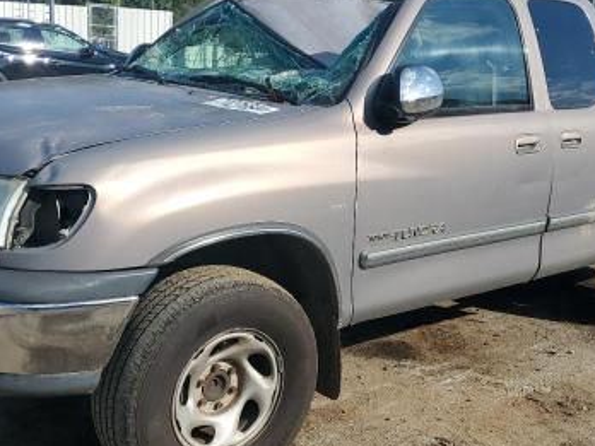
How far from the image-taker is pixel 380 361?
5.05 meters

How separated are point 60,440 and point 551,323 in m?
3.20

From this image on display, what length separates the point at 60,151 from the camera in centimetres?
314

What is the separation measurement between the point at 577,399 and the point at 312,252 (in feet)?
5.89

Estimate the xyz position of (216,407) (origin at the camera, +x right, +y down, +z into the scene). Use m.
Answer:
(-0.29, 0.67, 3.48)

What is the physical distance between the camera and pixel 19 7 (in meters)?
44.9

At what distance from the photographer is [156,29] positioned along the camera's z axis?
4607 centimetres

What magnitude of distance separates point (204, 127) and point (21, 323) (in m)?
0.95

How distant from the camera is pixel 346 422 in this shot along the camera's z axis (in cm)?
424

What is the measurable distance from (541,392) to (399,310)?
1067mm

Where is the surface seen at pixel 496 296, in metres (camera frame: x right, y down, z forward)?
(1.34, 0.49, 6.46)

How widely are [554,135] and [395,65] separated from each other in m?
1.10

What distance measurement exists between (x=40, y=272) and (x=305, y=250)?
3.47ft

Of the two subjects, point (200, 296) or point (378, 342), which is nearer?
point (200, 296)

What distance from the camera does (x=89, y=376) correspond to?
309cm

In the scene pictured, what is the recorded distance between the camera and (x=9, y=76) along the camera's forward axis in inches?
637

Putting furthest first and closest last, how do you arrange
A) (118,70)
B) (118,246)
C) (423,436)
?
(118,70) → (423,436) → (118,246)

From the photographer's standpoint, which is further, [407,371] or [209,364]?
[407,371]

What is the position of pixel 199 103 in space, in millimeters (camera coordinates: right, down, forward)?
(-385, -468, 3827)

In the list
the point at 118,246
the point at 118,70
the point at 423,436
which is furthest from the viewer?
the point at 118,70

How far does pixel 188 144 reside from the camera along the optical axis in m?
3.30

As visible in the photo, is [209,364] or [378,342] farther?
[378,342]

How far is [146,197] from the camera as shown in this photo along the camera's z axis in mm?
3134
